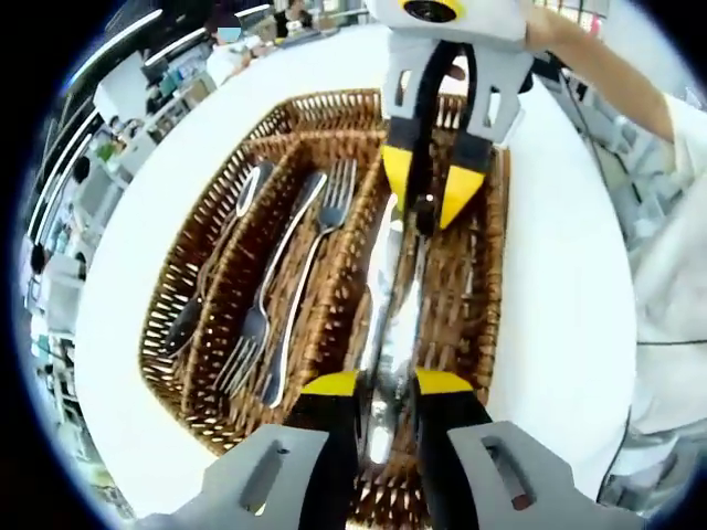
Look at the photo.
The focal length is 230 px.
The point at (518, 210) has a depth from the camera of 18.0 cm.
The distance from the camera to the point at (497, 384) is 12.9 cm.
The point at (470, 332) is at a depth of 13.4 cm.
